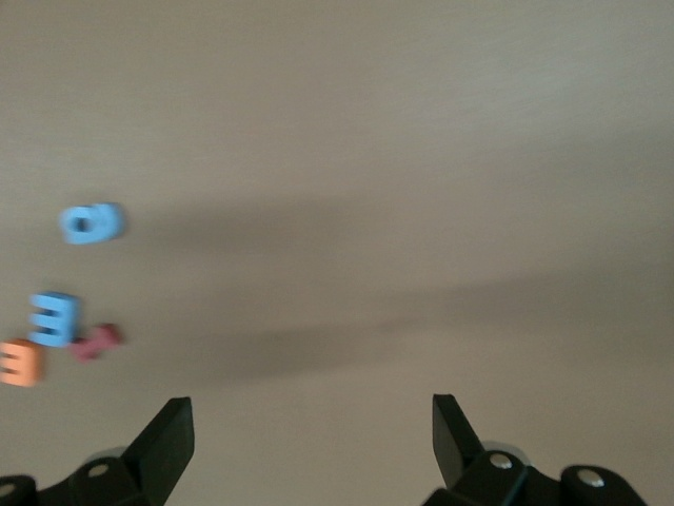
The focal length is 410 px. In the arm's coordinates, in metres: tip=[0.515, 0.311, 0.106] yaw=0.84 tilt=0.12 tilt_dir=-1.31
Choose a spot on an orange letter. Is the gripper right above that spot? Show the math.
Orange letter: pixel (22, 355)
Where the gripper would land: (331, 309)
Error right in the image ≈ -0.214 m
Error up in the image ≈ -0.032 m
Image right, in the arm's axes = (cos(yaw), sin(yaw)) = (cos(0.84), sin(0.84)) = (0.667, 0.745)
Image up, in the arm's axes = (-sin(yaw), cos(yaw)) = (-0.745, 0.667)
Move = error right × image right + error up × image up = -0.214 × (0.667, 0.745) + (-0.032) × (-0.745, 0.667) = (-0.119, -0.181) m
Target = tip + move = (0.515, 0.311) + (-0.119, -0.181) = (0.396, 0.130) m
Distance to move = √((-0.119)² + (-0.181)²) = 0.217 m
Lined up (within 0.02 m)? 0.217 ≥ 0.02, so no
